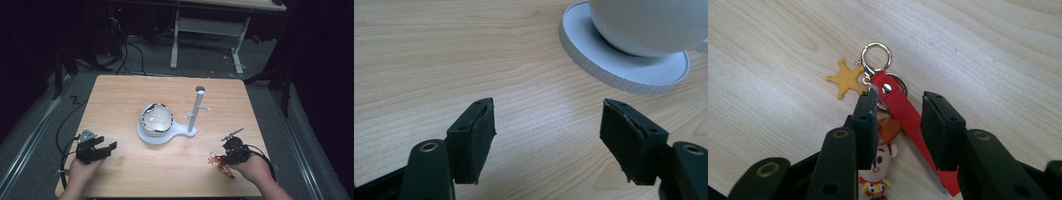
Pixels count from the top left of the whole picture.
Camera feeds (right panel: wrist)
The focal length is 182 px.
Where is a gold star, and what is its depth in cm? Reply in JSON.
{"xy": [846, 78], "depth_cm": 14.0}
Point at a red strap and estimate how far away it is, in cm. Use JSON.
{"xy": [904, 113], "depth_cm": 13.4}
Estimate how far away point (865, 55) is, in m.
0.14
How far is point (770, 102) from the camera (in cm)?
14.0
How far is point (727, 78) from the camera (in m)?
0.14
